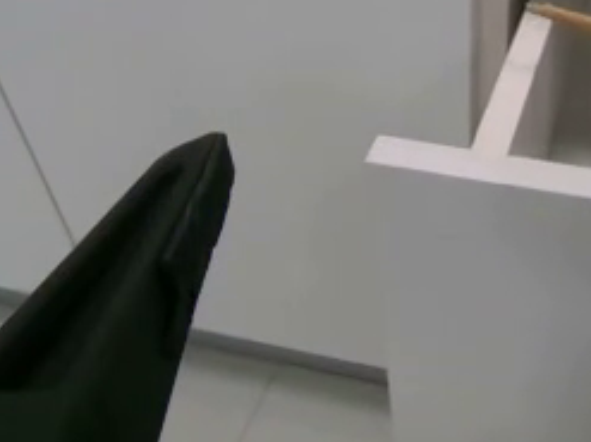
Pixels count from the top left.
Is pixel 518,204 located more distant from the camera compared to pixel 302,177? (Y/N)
N
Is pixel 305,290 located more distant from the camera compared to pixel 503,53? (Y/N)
Y
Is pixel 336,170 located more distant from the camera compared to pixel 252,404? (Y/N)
N
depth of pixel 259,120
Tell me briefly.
Roughly 58.9 centimetres from the viewpoint.
